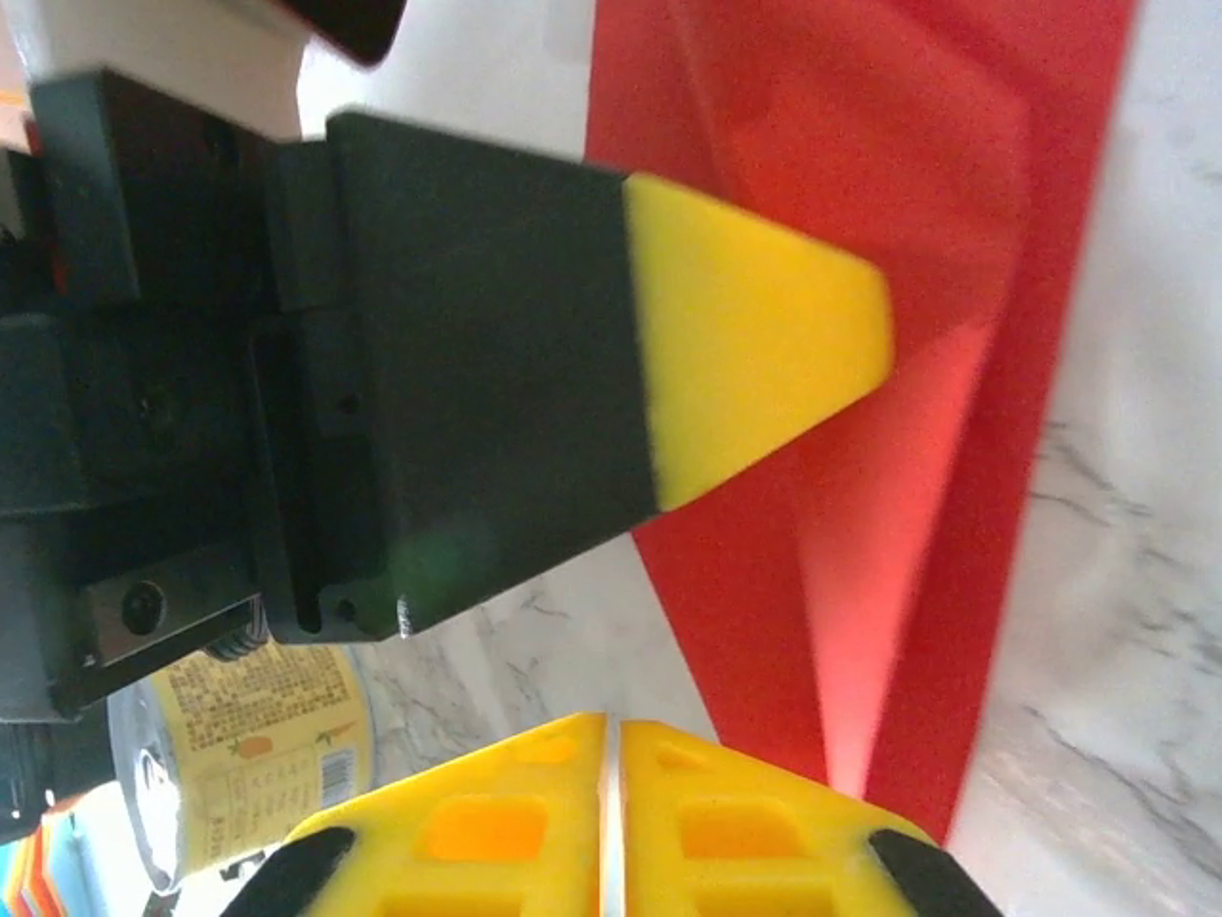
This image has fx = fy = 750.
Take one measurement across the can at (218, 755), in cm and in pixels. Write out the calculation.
Physical size ≈ 8.7 cm
Opposite edges: (125, 800), (363, 687)
Size in pixels = √((363 − 125)² + (800 − 687)²) = 263 px
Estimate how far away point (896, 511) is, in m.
0.113
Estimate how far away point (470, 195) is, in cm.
7.9
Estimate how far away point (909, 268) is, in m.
0.106
